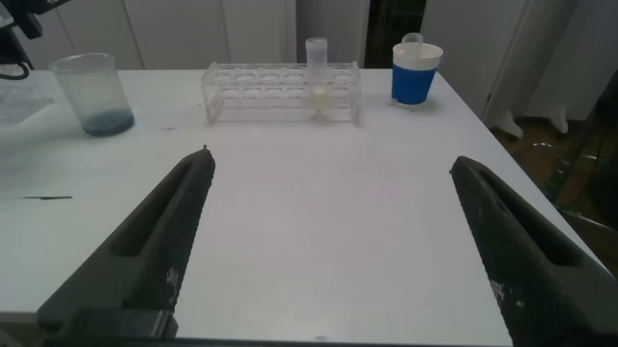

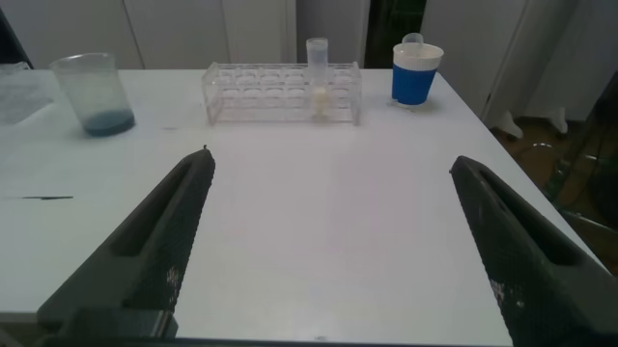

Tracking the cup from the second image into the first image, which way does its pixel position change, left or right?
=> right
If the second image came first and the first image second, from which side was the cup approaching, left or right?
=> left
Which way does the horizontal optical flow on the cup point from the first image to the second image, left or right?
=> left
